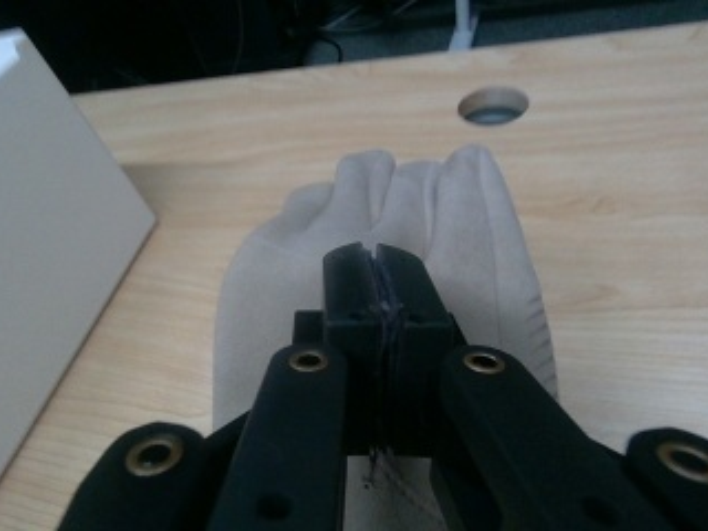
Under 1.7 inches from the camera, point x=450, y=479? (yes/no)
no

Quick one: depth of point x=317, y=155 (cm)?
roughly 36.9 centimeters

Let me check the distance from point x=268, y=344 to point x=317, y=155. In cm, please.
roughly 21.8 centimeters

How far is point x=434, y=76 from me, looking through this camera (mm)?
roughly 405 millimeters

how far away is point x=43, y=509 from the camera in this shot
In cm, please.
roughly 23.0 centimeters

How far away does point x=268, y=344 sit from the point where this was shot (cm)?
roughly 18.3 centimeters

